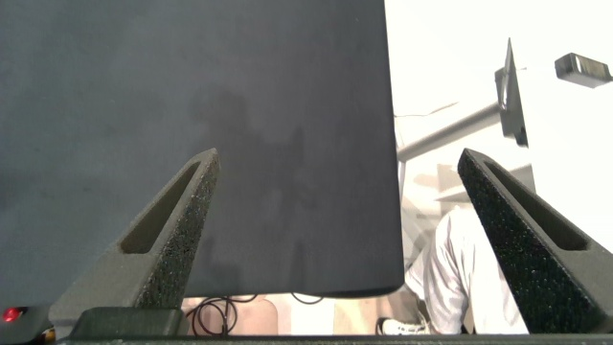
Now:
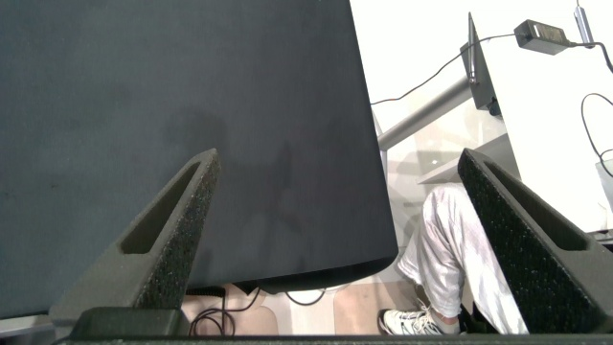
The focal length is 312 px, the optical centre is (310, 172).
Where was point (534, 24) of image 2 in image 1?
[577, 57]
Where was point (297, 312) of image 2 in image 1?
[298, 310]
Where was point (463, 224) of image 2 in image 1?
[474, 254]
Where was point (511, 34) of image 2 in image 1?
[551, 65]
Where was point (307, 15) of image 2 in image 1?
[342, 35]
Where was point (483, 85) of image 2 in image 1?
[513, 114]
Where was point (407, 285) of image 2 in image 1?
[410, 297]
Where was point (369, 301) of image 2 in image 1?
[370, 307]
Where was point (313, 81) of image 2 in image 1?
[340, 103]
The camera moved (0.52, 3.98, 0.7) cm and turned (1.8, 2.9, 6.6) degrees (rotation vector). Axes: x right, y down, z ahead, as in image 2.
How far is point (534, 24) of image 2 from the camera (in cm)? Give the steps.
Match in image 1: (577, 57)
Lens distortion: small
Corrected for the turn = (577, 57) rotated by (-1.8, -2.9, -6.6) degrees = (534, 45)
Shift in y = 45 - 24 = 21 px
Pixels from centre = 45 - 172 = -127 px
Depth = (focal length * move down - pixels from centre * move ahead) / shift = (312 * 3.98 - (-127) * 0.7) / 21 = (1241.76 - (-88.9)) / 21 = 1330.66 / 21 = 63.4 cm
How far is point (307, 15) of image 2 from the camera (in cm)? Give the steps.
Match in image 1: (342, 35)
Lens distortion: small
Corrected for the turn = (342, 35) rotated by (-1.8, -2.9, -6.6) degrees = (311, 45)
Shift in y = 45 - 15 = 30 px
Pixels from centre = 45 - 172 = -127 px
Depth = (focal length * move down - pixels from centre * move ahead) / shift = (312 * 3.98 - (-127) * 0.7) / 30 = (1241.76 - (-88.9)) / 30 = 1330.66 / 30 = 44.4 cm
